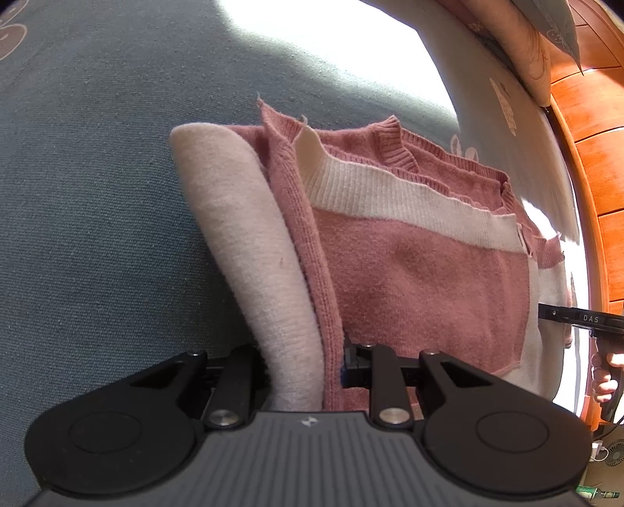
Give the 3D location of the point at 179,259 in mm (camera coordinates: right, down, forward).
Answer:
(-61, -2, 126)

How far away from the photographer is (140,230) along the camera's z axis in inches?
4.65

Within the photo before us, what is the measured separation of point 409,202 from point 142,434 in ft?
0.609

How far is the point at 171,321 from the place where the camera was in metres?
0.121

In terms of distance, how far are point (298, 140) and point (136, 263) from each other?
9.9 centimetres

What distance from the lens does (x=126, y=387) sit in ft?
0.203

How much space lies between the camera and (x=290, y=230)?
0.348ft

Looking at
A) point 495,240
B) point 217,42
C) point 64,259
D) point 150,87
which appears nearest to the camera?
point 64,259

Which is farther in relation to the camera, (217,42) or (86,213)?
(217,42)

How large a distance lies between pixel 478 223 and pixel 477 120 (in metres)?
0.191

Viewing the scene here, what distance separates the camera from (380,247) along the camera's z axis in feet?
0.527

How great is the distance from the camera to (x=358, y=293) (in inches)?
5.99

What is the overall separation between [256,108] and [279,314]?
0.422 feet

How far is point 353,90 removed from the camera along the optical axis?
201mm

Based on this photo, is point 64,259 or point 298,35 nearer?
point 64,259

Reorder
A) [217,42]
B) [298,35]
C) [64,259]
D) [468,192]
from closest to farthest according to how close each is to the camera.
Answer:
[64,259]
[217,42]
[298,35]
[468,192]

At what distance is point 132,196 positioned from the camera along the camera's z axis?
11.8cm

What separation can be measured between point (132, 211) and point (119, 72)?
0.307 ft

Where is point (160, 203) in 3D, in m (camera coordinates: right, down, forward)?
(-0.072, -0.029, 0.124)

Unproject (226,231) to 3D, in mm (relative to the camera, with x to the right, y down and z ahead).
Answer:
(-26, -10, 89)

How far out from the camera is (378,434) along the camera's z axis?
5.3 cm

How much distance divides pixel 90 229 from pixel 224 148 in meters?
0.078

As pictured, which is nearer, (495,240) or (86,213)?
(86,213)
